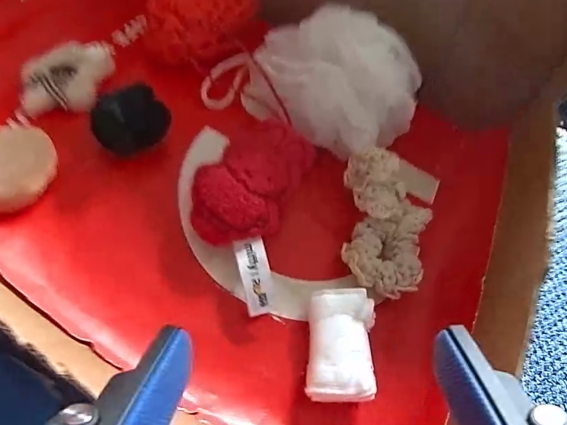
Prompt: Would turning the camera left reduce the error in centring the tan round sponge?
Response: yes

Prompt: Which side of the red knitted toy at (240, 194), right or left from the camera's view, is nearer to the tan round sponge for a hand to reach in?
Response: left

